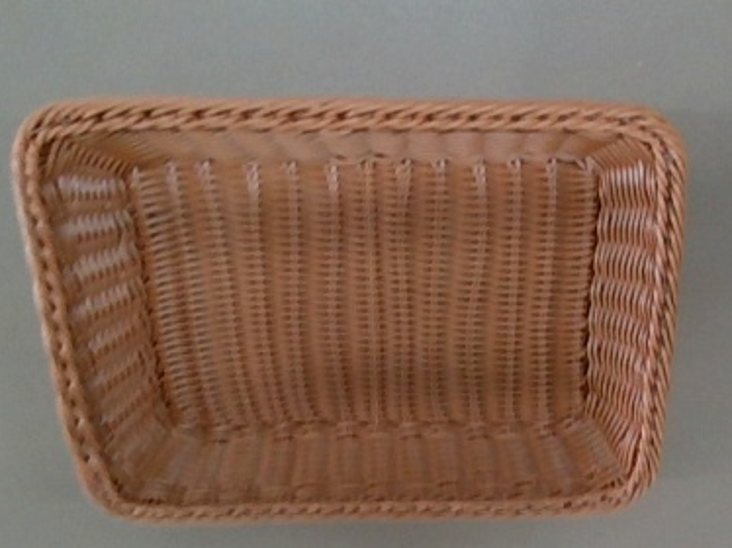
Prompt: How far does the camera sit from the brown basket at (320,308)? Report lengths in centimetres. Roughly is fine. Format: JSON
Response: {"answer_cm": 47}

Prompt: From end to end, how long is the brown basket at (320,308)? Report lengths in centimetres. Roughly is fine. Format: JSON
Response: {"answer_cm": 34}

